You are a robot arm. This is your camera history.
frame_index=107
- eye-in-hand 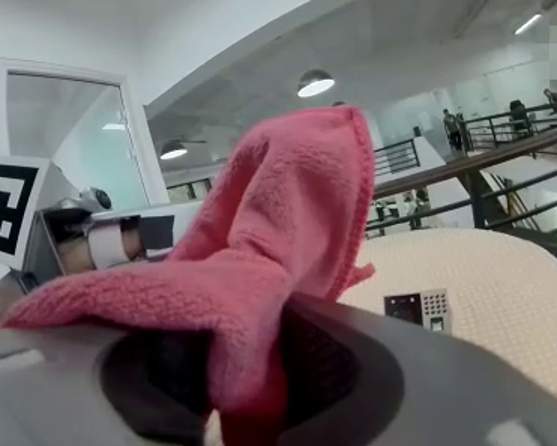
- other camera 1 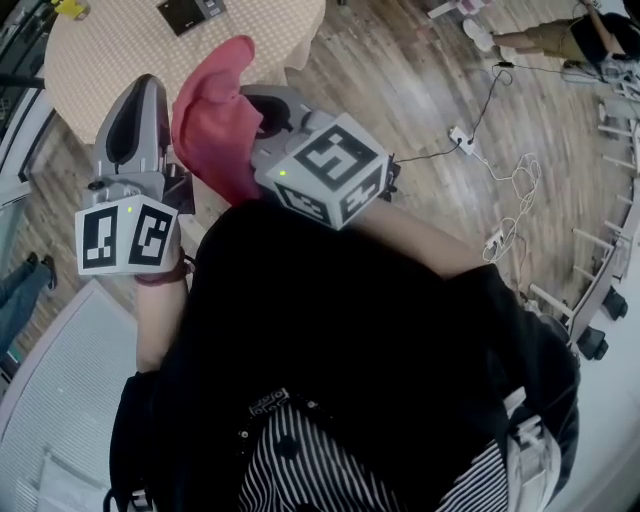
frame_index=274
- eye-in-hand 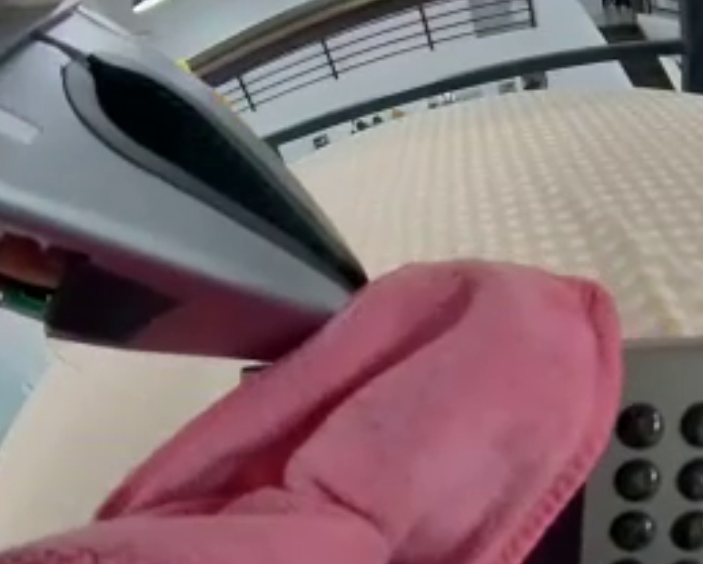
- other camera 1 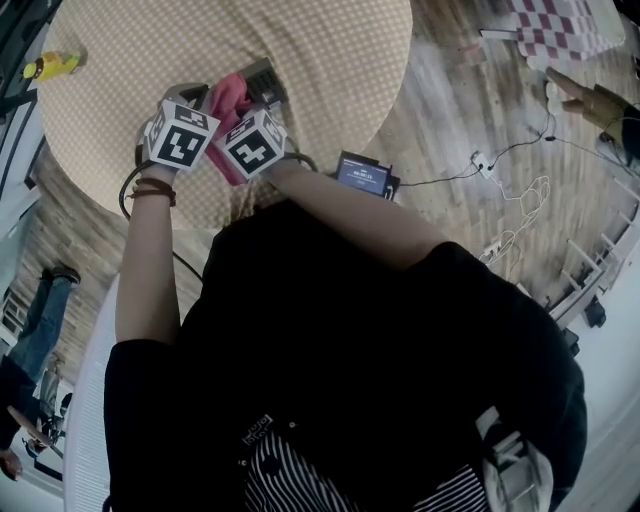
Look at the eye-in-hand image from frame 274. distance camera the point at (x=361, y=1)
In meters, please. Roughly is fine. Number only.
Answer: 0.7
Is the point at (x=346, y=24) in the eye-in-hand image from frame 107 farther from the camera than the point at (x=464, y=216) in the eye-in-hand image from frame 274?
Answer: yep
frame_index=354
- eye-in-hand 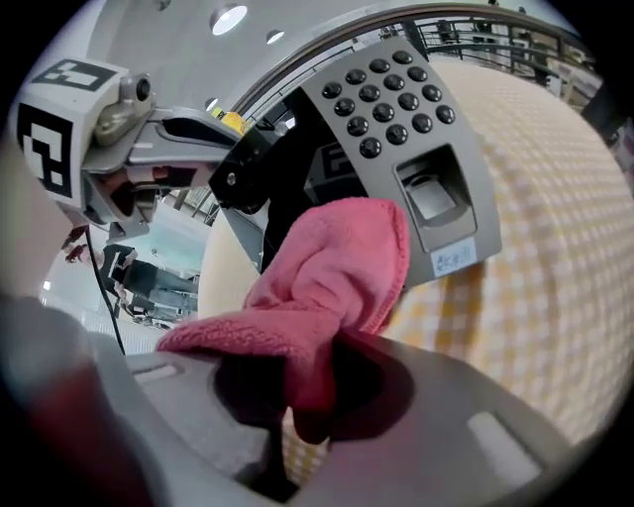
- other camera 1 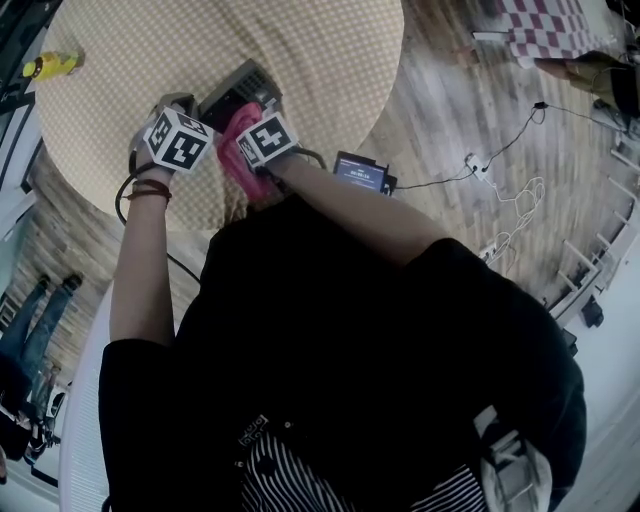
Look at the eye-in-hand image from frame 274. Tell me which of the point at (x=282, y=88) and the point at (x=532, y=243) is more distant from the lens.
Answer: point at (x=282, y=88)
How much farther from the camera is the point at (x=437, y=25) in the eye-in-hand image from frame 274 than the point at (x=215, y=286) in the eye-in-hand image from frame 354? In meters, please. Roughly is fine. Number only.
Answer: 5.9
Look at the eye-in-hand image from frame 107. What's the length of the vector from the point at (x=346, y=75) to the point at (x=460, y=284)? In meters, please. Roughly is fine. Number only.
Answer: 7.0
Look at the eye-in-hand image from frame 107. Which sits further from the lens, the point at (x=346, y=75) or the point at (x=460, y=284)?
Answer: point at (x=346, y=75)
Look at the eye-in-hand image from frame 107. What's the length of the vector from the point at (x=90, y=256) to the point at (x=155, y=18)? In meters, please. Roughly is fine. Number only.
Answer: 2.7
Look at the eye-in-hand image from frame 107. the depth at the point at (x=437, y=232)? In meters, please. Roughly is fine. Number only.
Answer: 1.0
